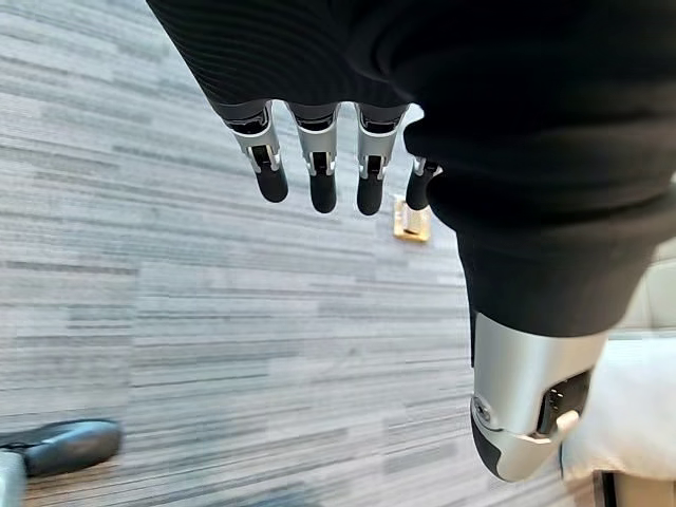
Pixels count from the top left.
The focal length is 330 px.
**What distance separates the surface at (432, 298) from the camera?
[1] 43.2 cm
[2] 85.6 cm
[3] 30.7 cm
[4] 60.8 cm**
2

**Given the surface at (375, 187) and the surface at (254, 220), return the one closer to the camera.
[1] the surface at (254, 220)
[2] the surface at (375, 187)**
2

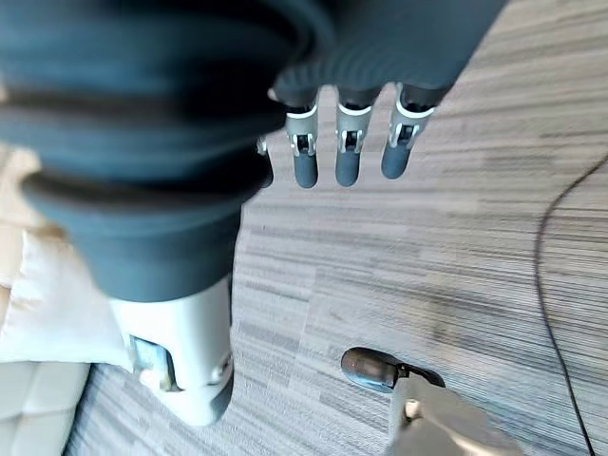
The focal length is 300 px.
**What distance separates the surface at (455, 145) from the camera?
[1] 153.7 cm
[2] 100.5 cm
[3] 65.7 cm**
3

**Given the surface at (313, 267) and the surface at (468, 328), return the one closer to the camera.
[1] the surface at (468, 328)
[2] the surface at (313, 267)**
1

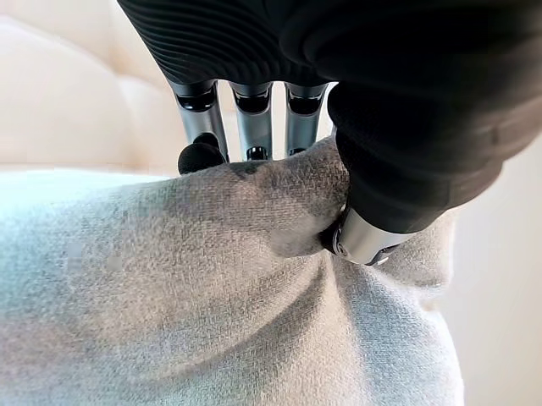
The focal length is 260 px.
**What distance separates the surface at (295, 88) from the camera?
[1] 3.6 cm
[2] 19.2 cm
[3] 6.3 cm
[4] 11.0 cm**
4

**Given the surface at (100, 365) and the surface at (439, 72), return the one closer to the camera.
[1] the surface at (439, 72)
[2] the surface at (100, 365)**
1

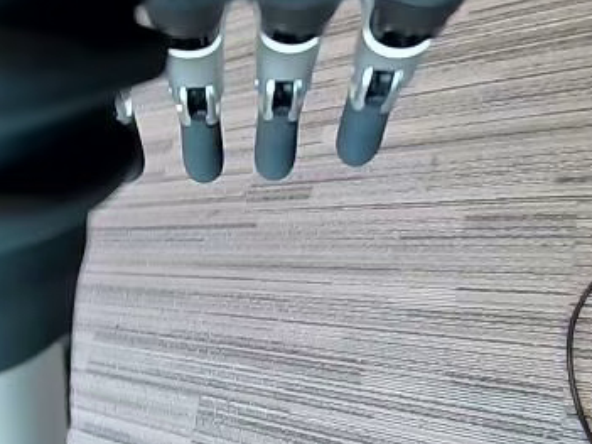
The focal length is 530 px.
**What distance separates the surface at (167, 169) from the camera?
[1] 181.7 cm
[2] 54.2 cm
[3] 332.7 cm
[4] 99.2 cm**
4

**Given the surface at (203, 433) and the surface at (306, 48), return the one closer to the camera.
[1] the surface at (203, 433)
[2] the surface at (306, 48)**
2

